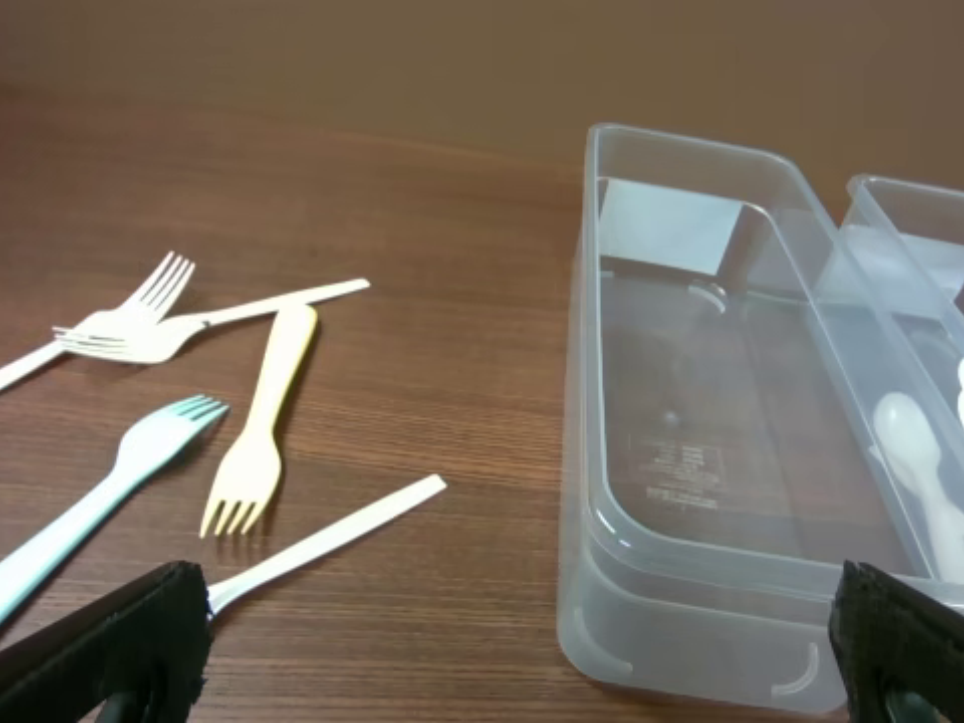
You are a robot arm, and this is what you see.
to reach the yellow fork do the jaws go right?
Answer: no
Quick check: fingertips to the yellow fork, along the approach axis, how far?
Answer: around 18.3 centimetres
Along the line the hand is pointing, how far ahead of the fingertips does the white fork handle lie?
Answer: around 14.2 centimetres
By how much, and which way, is the white fork handle off to the side of the gripper?
Answer: left by 7.7 centimetres
